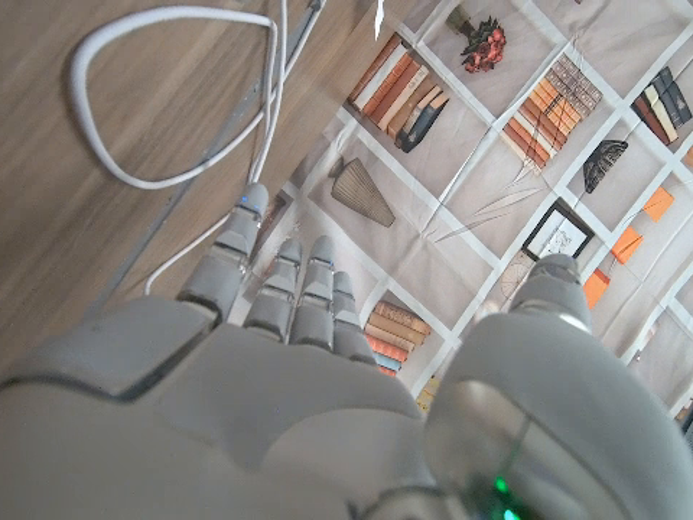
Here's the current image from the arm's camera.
The surface at (155,194) and the surface at (316,130) are 319 mm apart.
Of the pair the surface at (155,194) and the surface at (316,130), the one farther out is the surface at (316,130).
Of the surface at (212,182) and the surface at (471,214), the one nearer the lens is the surface at (212,182).
Judging by eye, the surface at (628,182) is 589 mm from the camera.
The direct distance between the surface at (644,88) and the surface at (212,182) works out to 769 mm.
From where the picture was taken, the surface at (549,117) is about 578 mm away.
From where the picture was taken, the surface at (644,88) is about 589 mm away.
